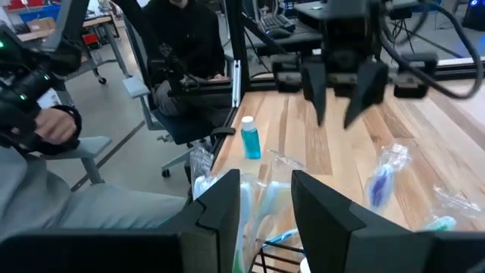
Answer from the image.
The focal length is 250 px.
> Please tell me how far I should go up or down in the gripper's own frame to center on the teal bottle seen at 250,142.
down: 12.6 cm
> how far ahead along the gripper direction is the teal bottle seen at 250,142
roughly 36.4 cm
